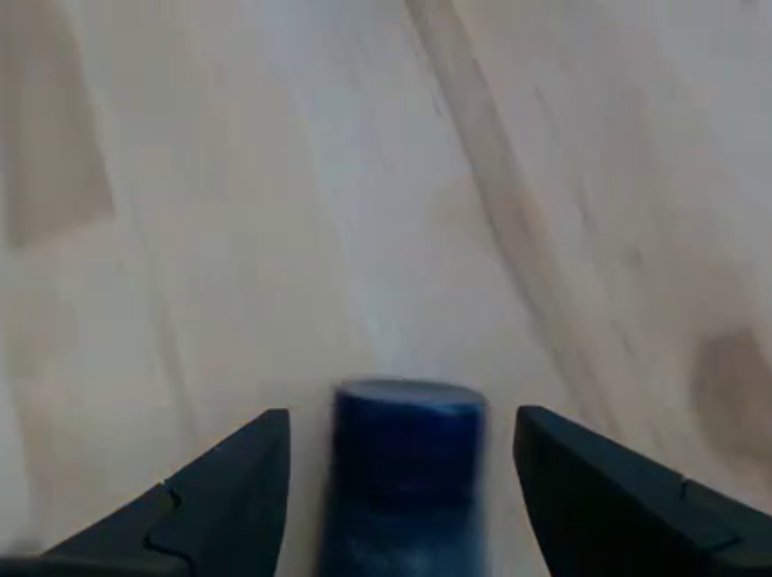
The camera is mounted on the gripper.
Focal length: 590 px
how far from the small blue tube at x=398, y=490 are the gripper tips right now 1.2 centimetres.
